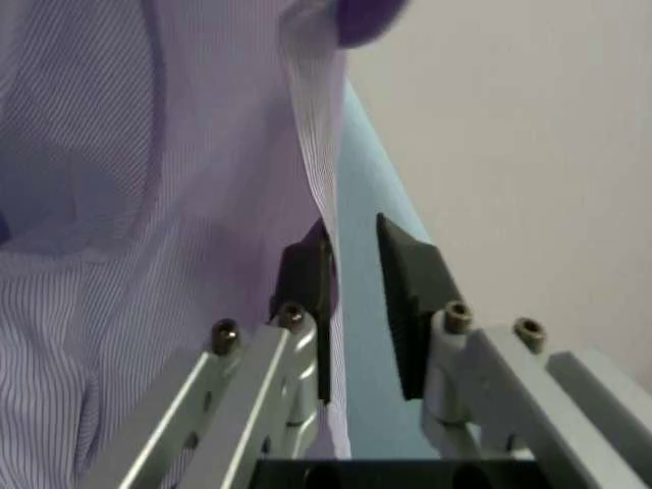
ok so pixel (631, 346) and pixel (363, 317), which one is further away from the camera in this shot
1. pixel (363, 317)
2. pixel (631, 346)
2
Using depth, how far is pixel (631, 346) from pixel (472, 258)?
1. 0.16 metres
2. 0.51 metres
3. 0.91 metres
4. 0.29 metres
4
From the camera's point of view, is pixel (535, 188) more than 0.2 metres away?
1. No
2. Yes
2
